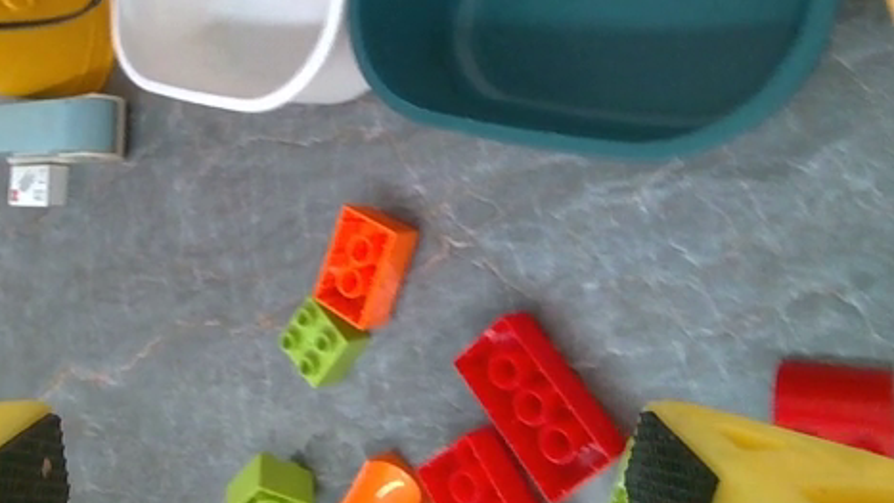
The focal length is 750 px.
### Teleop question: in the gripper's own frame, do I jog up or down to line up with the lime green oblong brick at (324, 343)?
down

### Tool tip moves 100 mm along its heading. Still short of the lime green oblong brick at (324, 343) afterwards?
yes

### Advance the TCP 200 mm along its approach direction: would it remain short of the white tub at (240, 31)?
yes

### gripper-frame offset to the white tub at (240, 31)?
left: 58 mm, then down: 50 mm, then forward: 341 mm

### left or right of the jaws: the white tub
left

